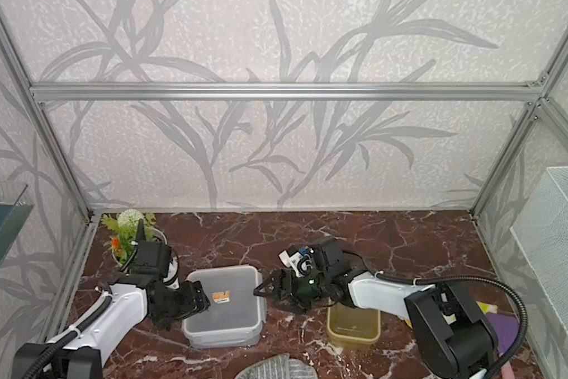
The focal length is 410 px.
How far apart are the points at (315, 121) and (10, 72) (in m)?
0.704
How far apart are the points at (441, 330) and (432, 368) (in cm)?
6.3
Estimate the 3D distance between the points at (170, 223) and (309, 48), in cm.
60.6
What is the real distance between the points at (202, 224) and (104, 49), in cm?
50.5
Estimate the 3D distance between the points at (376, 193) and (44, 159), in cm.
92.3
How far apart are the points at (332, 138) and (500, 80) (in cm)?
40.6
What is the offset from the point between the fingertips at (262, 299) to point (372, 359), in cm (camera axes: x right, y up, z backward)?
25.0, -13.4, 2.8
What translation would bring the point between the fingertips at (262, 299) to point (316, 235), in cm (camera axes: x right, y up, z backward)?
15.4, 15.5, -21.4
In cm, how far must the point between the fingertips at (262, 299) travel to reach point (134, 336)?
31.8
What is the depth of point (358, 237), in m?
1.170
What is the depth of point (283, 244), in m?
1.158
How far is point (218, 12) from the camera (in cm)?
85.0
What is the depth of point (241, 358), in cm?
94.3
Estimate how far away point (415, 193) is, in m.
1.244
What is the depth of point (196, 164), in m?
1.149
